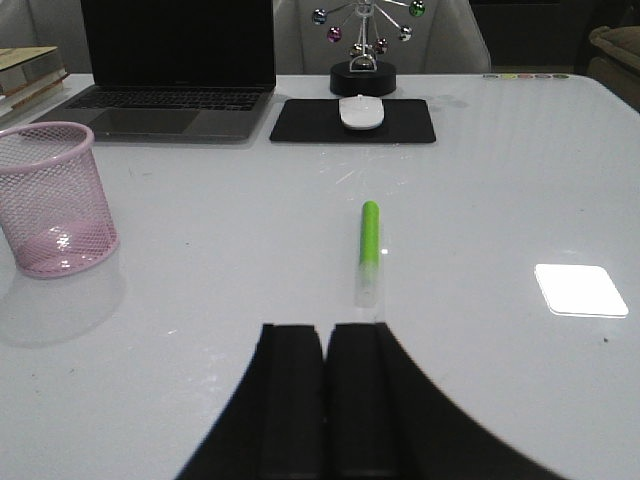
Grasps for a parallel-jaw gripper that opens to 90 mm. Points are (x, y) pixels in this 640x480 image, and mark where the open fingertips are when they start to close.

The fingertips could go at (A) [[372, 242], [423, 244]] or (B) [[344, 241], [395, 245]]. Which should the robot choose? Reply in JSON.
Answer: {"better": "B", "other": "finger_hits_object"}

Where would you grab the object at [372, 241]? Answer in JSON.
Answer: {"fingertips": [[348, 237], [390, 238]]}

